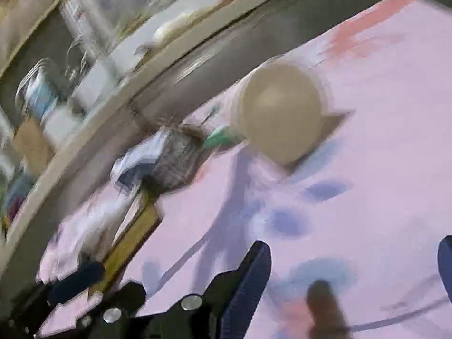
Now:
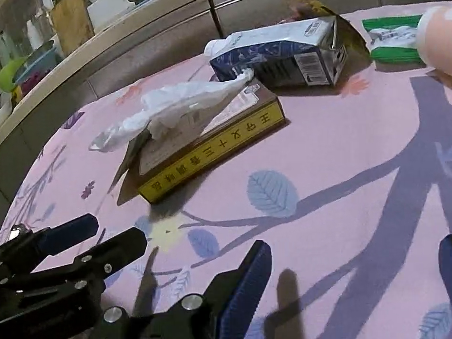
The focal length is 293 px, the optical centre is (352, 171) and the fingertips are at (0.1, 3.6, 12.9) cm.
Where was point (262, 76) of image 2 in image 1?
[147, 185]
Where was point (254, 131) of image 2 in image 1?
[141, 234]
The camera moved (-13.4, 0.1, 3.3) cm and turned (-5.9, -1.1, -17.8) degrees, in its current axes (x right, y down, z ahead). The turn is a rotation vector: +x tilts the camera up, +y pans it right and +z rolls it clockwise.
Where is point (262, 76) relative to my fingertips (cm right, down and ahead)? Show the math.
In image 1: (147, 185)
Lens distortion: too large to triangulate
Depth by eye ~ 23.1 cm
Right of the camera ~ -7.6 cm
Down from the camera ~ -8.0 cm
Offset = (right, down, depth) - fingertips = (-7.6, -8.0, 23.1) - (0.1, 3.6, 12.9) = (-7.7, -11.6, 10.2) cm
Would closing now pinch that exact spot? no
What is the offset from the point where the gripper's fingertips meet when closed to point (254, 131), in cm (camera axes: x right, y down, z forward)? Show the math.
In image 1: (141, 234)
Lens distortion: too large to triangulate
Depth by eye ~ 19.6 cm
Right of the camera ~ -6.9 cm
Down from the camera ~ -2.8 cm
Offset = (right, down, depth) - fingertips = (-6.9, -2.8, 19.6) - (0.1, 3.6, 12.9) = (-7.0, -6.4, 6.7) cm
Would closing now pinch that exact spot? no
